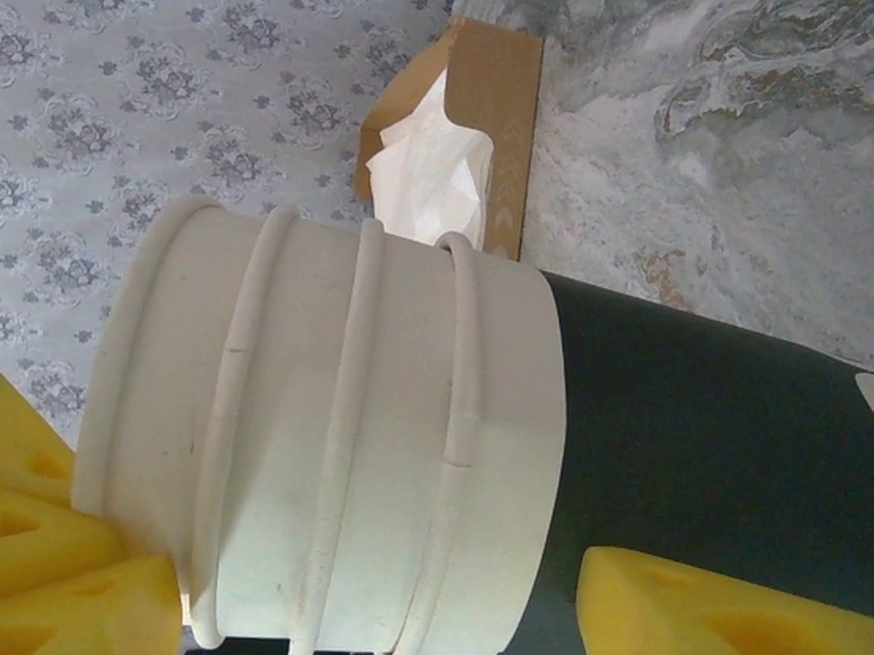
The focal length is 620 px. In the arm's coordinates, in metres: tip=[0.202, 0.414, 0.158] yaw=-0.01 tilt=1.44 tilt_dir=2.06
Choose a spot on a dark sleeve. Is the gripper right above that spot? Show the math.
Dark sleeve: at (685, 443)
Spot straight below the gripper: (379, 581)
Error right in the image ≈ 0.022 m
Error up in the image ≈ 0.018 m
Image right, in the arm's axes = (cos(yaw), sin(yaw)) = (cos(-0.01), sin(-0.01)) = (1.000, -0.010)
Image up, in the arm's axes = (-sin(yaw), cos(yaw)) = (0.010, 1.000)
Move = error right · image right + error up · image up = 0.022 · (1.000, -0.010) + 0.018 · (0.010, 1.000) = (0.022, 0.018) m
New position = tip + move = (0.202, 0.414) + (0.022, 0.018) = (0.224, 0.432) m
Distance to move = √(0.022² + 0.018²) = 0.028 m
Lined up (within 0.02 m)? 0.028 ≥ 0.02, so no
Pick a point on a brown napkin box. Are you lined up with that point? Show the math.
Brown napkin box: at (473, 112)
Spot straight below the gripper: (379, 581)
Error right in the image ≈ -0.084 m, ignoring height (the point only appears right of the landing spot because of the viewpoint)
Error up in the image ≈ 0.275 m
Image right, in the arm's axes = (cos(yaw), sin(yaw)) = (cos(-0.01), sin(-0.01)) = (1.000, -0.010)
Image up, in the arm's axes = (-sin(yaw), cos(yaw)) = (0.010, 1.000)
Move = error right · image right + error up · image up = -0.084 · (1.000, -0.010) + 0.275 · (0.010, 1.000) = (-0.081, 0.276) m
New position = tip + move = (0.202, 0.414) + (-0.081, 0.276) = (0.121, 0.690) m
Distance to move = √((-0.081)² + 0.276²) = 0.288 m
Lined up (within 0.02 m)? 0.288 ≥ 0.02, so no
